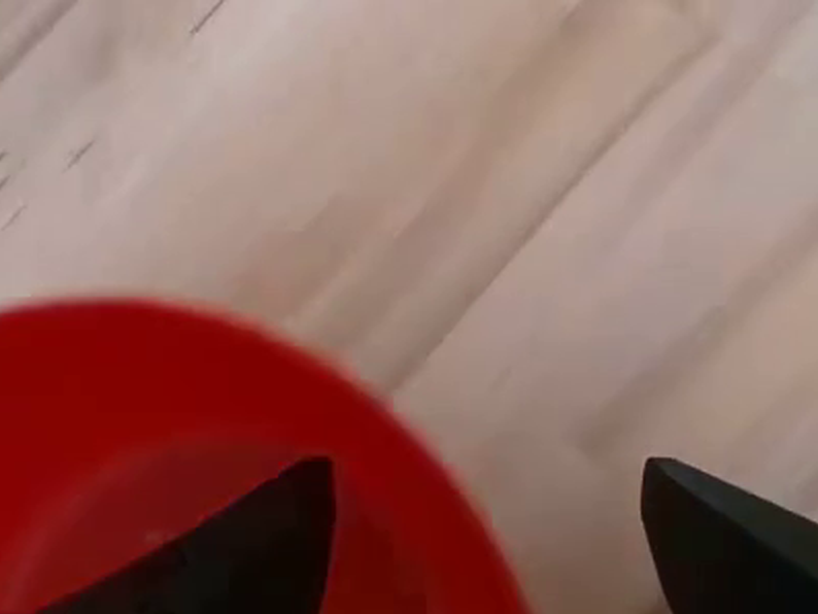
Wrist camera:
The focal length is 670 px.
What's the distance from the claw tips to the red bowl at [77, 514]? Answer in centimeters.
=> 7.6 centimetres
